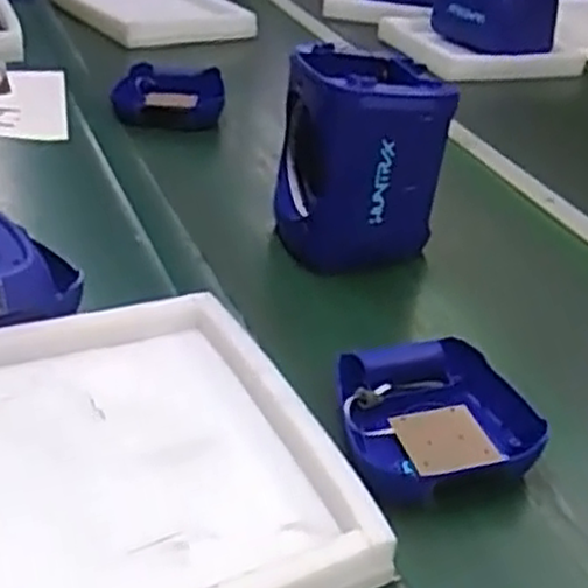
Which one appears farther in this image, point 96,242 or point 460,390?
point 96,242

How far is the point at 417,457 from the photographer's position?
72.6cm

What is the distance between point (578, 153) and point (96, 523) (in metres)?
1.489

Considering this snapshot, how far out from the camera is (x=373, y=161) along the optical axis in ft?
3.140

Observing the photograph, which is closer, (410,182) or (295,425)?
(295,425)

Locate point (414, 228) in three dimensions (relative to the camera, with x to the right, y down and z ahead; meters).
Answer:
(0.143, -0.078, 1.022)

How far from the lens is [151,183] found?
1.181 m

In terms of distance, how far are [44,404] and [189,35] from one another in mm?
1162

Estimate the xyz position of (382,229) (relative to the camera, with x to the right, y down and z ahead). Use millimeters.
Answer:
(101, -74, 995)

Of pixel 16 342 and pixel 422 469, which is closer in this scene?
pixel 422 469

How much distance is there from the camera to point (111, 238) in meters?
1.052

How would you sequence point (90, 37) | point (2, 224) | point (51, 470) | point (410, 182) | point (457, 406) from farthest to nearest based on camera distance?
point (90, 37), point (410, 182), point (2, 224), point (457, 406), point (51, 470)

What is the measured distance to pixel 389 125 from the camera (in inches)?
37.24

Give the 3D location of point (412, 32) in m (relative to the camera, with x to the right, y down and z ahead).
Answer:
(0.266, -0.586, 1.947)

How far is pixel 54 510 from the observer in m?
0.635

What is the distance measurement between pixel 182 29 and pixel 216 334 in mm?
1075

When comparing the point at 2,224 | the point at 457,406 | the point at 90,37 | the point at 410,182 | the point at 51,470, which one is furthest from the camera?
the point at 90,37

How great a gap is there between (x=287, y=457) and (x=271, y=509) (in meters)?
0.055

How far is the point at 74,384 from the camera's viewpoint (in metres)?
0.754

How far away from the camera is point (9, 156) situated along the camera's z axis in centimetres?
120.9

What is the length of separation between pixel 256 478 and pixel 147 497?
0.082 meters

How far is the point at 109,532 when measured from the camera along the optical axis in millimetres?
621

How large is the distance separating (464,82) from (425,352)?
1225 mm
